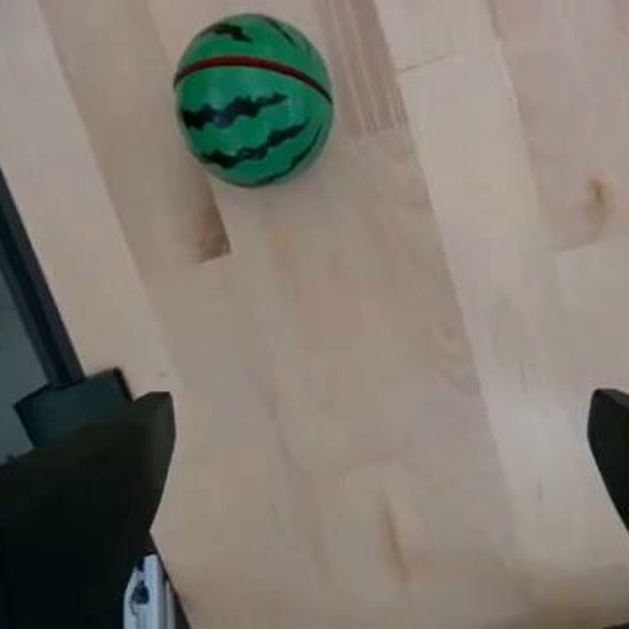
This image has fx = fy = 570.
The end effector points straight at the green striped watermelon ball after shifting 3.5 cm to the left and 5.7 cm up.
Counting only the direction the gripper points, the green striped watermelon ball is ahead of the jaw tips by 11.1 cm.
